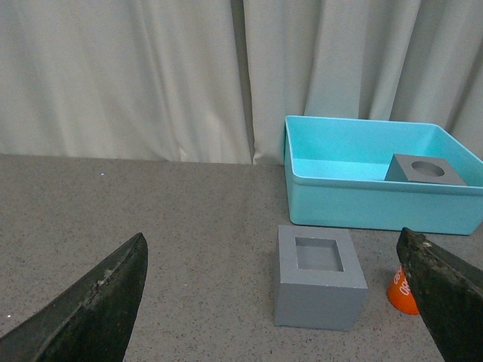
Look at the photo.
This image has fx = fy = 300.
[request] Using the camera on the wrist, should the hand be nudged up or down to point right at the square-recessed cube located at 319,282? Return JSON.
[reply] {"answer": "down"}
